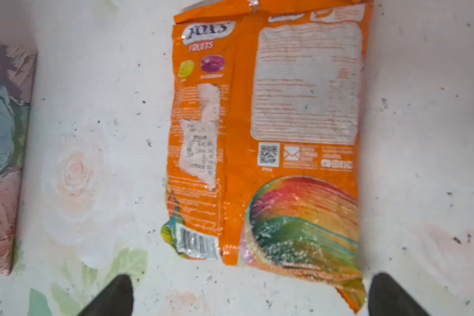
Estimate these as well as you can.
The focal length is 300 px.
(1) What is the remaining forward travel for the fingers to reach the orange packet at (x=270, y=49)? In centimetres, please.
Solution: 10.7 centimetres
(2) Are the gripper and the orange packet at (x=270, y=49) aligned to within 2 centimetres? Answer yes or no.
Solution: No
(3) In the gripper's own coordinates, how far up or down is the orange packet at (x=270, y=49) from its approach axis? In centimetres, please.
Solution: Up by 4.2 centimetres
